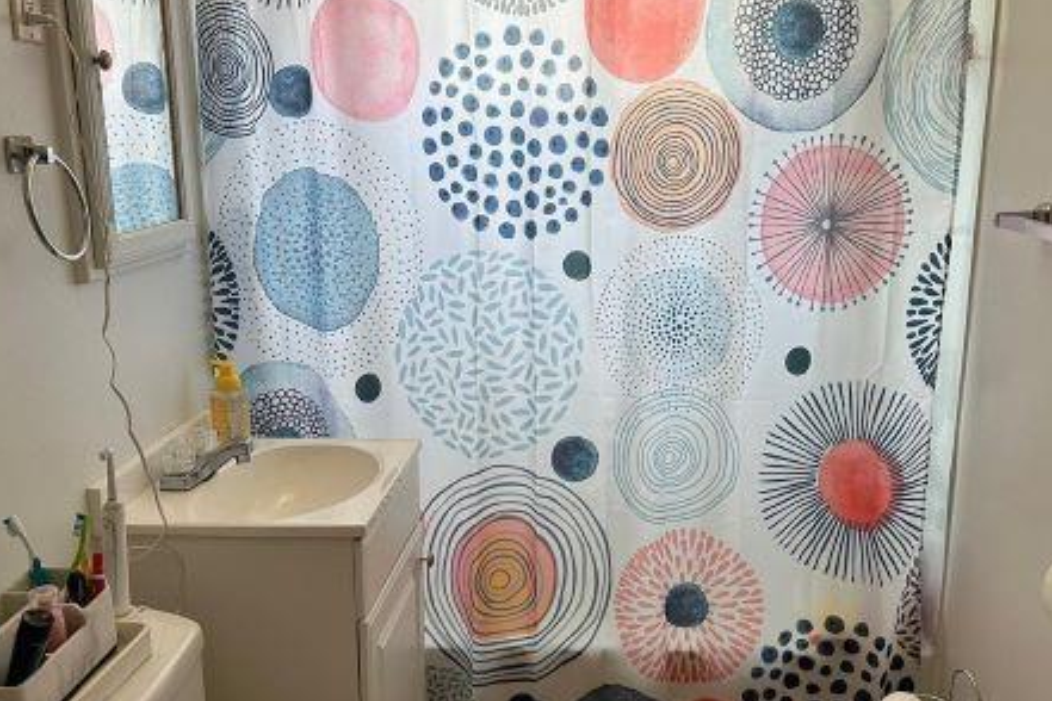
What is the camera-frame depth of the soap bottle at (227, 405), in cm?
206.1
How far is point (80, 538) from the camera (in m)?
1.555
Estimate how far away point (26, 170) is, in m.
1.483
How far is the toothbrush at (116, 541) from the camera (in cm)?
150.4
